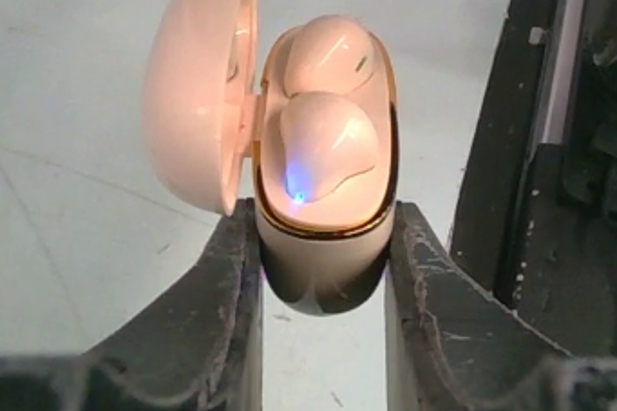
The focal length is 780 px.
Query: How wide is the cream earbud at <330, 143>, for grasping purposes?
Result: approx. 0.014 meters
Query: Could you tell me how far apart the cream charging case at <212, 120> and the cream earbud at <330, 143> really are?
Result: approx. 0.018 meters
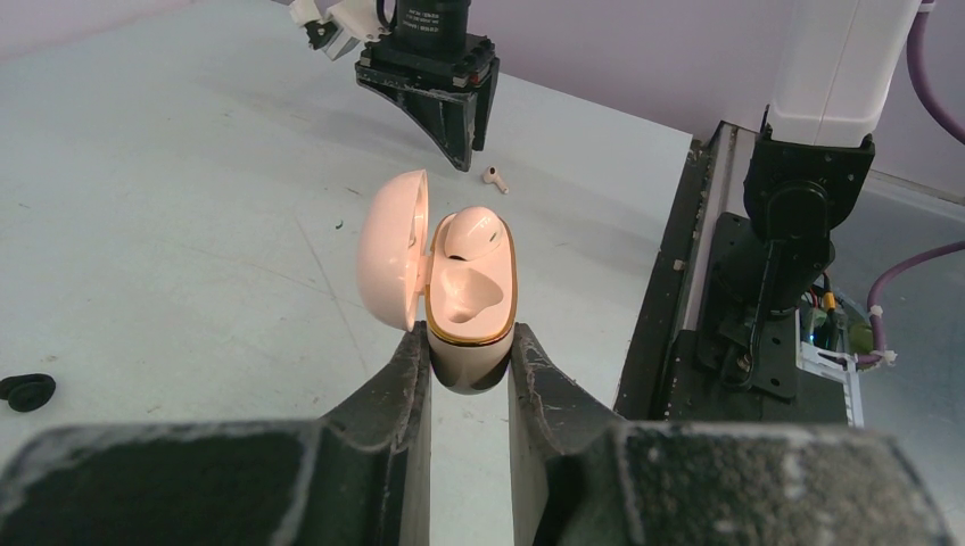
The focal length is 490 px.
Query: How wide is the lid at <393, 233>, for grasping purposes?
Result: approx. 0.016 meters
Query: Could you tell me how far apart the lid at <393, 233> and the charging case at <467, 289> really are?
Result: approx. 0.024 meters
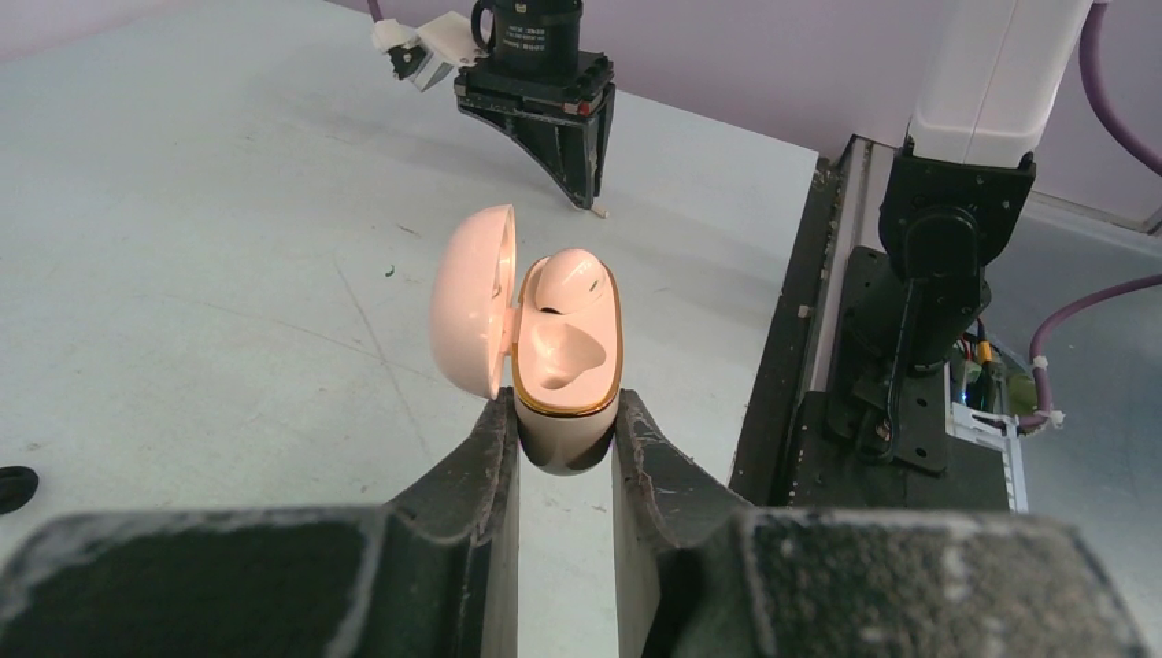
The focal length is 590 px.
Query: Could you tell me how far apart the charging case at <562, 348> and the lid at <470, 314> really are?
Result: approx. 0.022 meters
